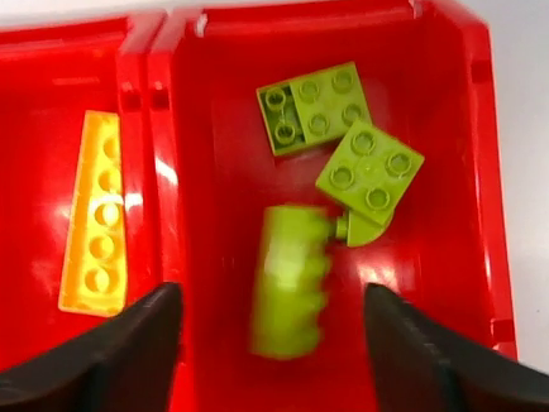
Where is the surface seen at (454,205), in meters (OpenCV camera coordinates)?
(0.068, 0.000, 0.189)

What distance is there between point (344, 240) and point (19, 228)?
16.3cm

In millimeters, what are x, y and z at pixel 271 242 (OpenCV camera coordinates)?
(-1, 16, 219)

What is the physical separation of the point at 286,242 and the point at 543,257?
0.13 metres

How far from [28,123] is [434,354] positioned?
0.776ft

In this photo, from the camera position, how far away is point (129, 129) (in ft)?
0.57

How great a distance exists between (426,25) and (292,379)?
0.546 feet

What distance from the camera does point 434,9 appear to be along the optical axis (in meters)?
0.20

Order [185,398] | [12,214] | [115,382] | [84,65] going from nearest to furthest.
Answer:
[115,382], [185,398], [84,65], [12,214]

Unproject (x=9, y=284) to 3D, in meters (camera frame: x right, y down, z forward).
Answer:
(-0.133, 0.040, 0.247)

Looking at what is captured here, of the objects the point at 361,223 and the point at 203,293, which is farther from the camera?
the point at 361,223

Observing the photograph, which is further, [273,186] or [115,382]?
[273,186]

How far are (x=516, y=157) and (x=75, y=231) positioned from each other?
218mm

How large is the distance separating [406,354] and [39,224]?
21.0cm

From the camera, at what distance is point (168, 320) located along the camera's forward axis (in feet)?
0.45

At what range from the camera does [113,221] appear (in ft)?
0.78

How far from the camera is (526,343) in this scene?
239mm

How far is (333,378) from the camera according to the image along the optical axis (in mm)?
229

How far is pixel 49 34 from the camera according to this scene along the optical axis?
220 mm

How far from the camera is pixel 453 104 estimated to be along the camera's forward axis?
186 millimetres

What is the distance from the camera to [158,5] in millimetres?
259

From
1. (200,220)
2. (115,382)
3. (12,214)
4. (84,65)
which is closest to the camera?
(115,382)

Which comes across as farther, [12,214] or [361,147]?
[12,214]
